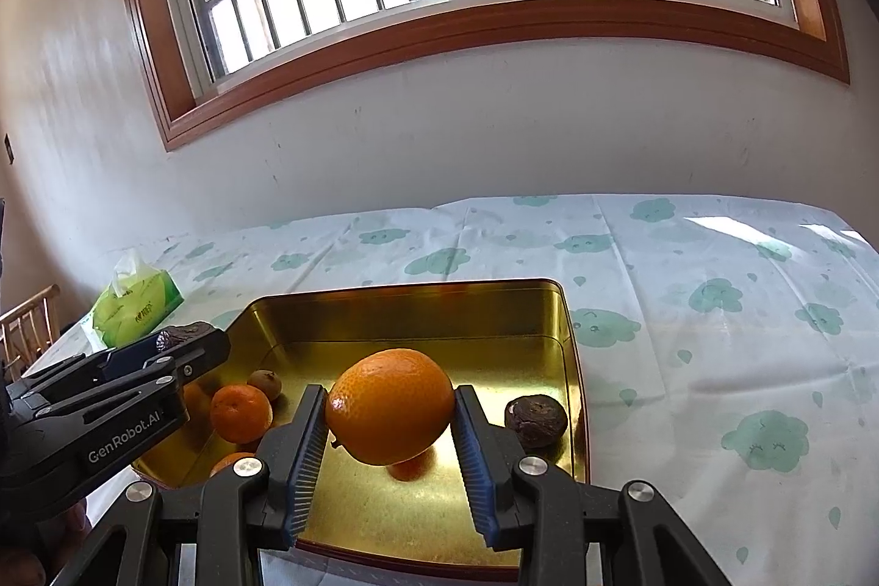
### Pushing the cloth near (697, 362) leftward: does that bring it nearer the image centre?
yes

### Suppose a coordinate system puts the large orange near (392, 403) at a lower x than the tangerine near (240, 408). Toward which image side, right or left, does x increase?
left

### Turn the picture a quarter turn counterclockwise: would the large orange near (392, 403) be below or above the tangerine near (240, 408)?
above

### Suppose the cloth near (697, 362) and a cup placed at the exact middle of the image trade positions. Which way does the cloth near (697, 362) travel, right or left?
left

